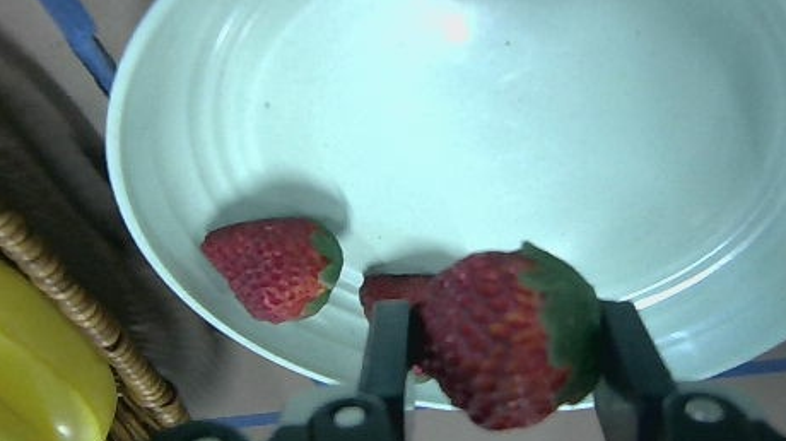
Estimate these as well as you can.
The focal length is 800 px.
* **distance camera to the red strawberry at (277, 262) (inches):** 9
